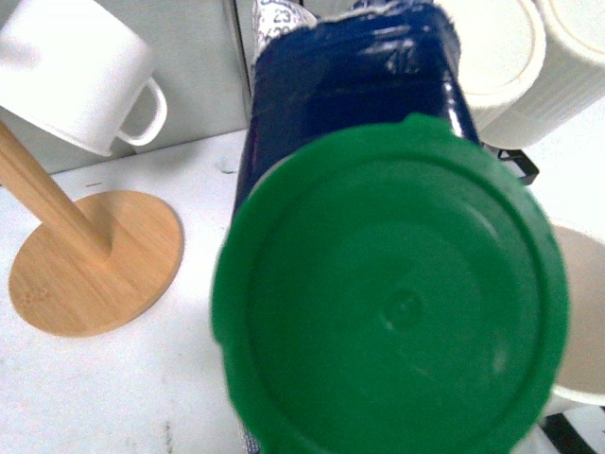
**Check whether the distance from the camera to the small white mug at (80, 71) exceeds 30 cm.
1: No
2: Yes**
1

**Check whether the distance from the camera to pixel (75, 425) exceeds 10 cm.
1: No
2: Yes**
2

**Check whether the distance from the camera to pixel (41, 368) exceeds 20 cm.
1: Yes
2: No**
1

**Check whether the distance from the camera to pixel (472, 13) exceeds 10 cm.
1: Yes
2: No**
1

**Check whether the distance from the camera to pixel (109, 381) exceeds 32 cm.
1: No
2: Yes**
1

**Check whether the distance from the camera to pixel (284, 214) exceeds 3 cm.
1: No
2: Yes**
2

